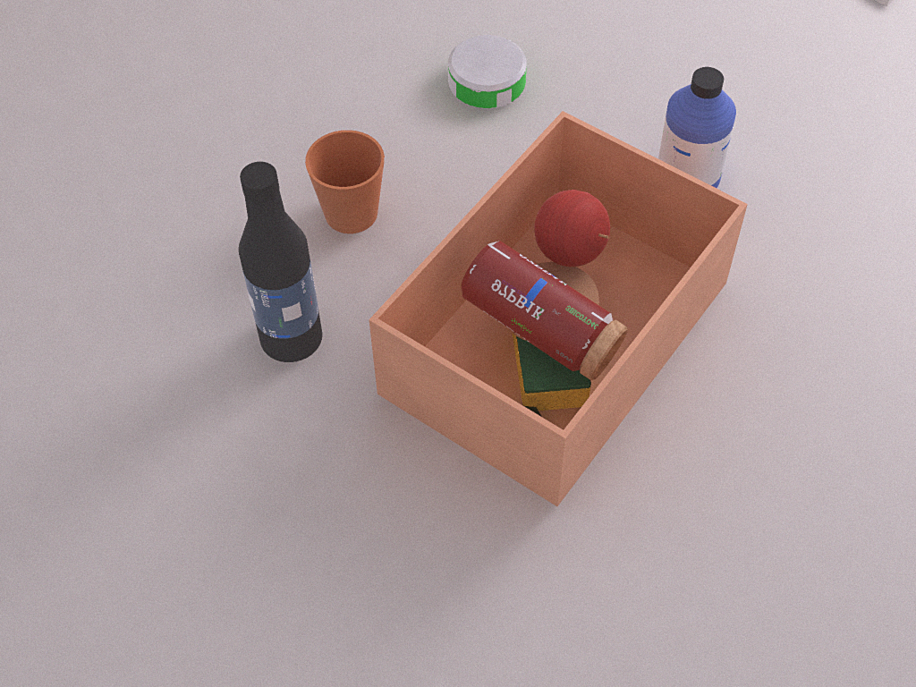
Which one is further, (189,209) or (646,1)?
(646,1)

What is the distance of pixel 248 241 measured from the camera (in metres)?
1.108

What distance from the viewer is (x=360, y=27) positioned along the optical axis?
1488 millimetres

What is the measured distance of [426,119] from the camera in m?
1.406

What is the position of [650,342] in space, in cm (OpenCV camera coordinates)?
(16.7, -0.1, 113.0)

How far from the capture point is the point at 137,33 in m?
1.485

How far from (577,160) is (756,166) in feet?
0.700

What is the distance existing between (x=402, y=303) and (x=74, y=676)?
1.349 ft

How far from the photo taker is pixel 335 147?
129.7 centimetres

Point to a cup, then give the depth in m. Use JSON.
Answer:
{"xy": [346, 169], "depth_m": 1.321}

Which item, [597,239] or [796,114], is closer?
[597,239]

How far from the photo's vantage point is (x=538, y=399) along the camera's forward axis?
3.862ft

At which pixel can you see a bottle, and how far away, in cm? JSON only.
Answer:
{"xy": [277, 270], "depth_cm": 111.6}

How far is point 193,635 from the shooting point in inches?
42.56

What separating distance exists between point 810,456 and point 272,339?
500 mm

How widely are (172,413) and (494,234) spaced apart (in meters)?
0.344

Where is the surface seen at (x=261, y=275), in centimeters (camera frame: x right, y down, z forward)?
(-16.9, -5.9, 112.0)

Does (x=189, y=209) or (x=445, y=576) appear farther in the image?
(x=189, y=209)

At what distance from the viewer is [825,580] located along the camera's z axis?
110.3 centimetres
